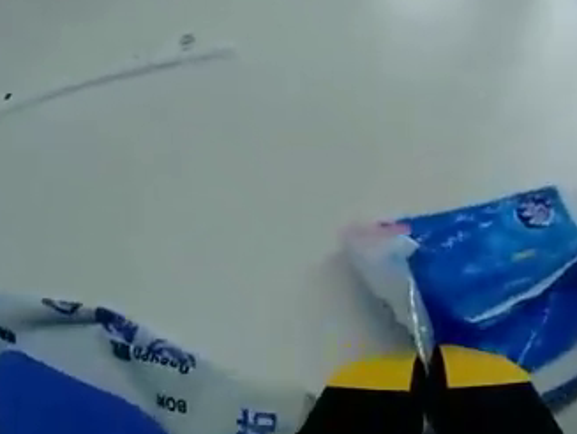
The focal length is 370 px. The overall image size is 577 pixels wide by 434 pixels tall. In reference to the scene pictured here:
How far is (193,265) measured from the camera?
7.00 inches

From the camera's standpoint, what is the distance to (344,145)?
0.738ft

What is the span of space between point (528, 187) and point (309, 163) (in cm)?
13.9

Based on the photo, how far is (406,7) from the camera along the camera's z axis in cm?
37.1

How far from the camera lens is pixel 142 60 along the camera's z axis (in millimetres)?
295

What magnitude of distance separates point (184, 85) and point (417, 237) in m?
0.21

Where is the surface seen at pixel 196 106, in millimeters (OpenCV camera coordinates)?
(-68, -73, 251)

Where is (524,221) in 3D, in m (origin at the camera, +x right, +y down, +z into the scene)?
(0.104, 0.003, 0.143)

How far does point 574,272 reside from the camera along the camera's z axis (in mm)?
122

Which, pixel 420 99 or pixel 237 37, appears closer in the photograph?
pixel 420 99

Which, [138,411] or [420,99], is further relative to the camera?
[420,99]

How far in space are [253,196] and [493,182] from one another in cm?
14.4

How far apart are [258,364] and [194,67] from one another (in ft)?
0.76

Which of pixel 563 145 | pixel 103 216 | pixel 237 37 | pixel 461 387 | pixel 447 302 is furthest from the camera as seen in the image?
pixel 237 37

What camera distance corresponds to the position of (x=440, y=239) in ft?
0.44

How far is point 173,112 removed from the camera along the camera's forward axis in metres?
0.25

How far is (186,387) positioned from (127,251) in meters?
0.08

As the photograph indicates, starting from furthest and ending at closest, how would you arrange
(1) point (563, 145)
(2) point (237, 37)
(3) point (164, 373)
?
1. (2) point (237, 37)
2. (1) point (563, 145)
3. (3) point (164, 373)

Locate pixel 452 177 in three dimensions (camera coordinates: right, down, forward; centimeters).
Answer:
(9.7, -2.4, 20.8)

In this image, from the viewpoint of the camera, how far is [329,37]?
31.4 centimetres

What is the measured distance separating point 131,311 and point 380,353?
11.4 cm

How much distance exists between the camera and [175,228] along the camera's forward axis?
19.1 cm

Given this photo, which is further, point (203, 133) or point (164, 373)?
point (203, 133)
